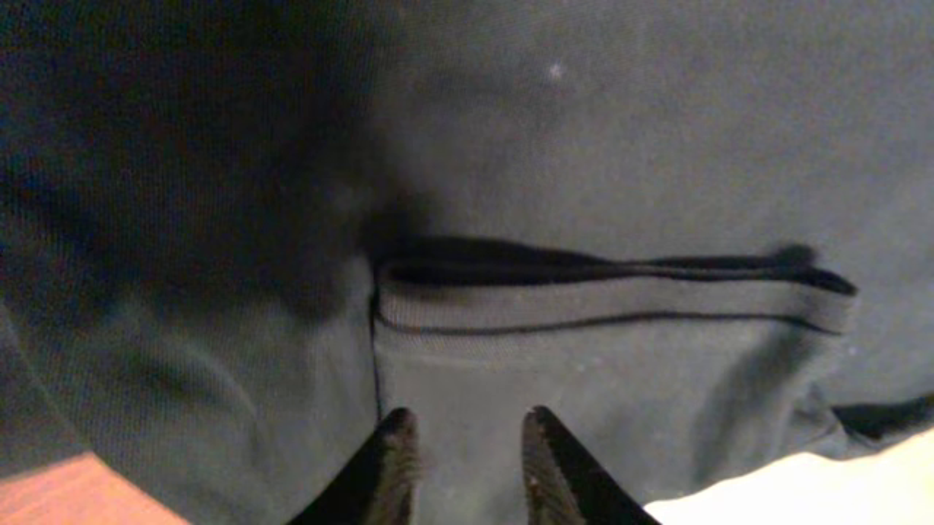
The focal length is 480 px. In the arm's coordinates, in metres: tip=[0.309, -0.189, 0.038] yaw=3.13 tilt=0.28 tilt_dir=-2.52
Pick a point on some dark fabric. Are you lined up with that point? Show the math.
Dark fabric: pixel (244, 140)
Spot straight below the gripper: (435, 343)
Error right in the picture: about -0.045 m
Error up in the picture: about 0.054 m
Picture right, in the arm's axes = (cos(yaw), sin(yaw)) = (cos(3.13), sin(3.13)) = (-1.000, 0.012)
Picture up, in the arm's axes = (-sin(yaw), cos(yaw)) = (-0.012, -1.000)
Move = error right * picture right + error up * picture up = -0.045 * (-1.000, 0.012) + 0.054 * (-0.012, -1.000) = (0.044, -0.055) m
New position = tip + move = (0.309, -0.189) + (0.044, -0.055) = (0.353, -0.244) m
Distance to move = sqrt(0.044^2 + (-0.055)^2) = 0.070 m
Lined up (within 0.02 m)? 0.070 >= 0.02, so no
